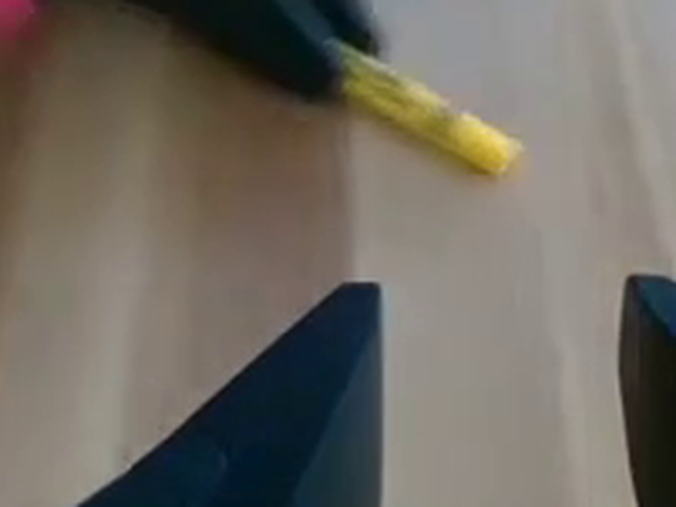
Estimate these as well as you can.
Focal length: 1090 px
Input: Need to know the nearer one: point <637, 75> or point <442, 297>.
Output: point <442, 297>
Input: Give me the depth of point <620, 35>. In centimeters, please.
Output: 28 cm
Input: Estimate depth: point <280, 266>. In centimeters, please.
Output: 24 cm
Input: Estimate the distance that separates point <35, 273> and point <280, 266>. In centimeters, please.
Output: 5 cm
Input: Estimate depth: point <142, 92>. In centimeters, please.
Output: 26 cm
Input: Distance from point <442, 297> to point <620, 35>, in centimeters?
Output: 10 cm
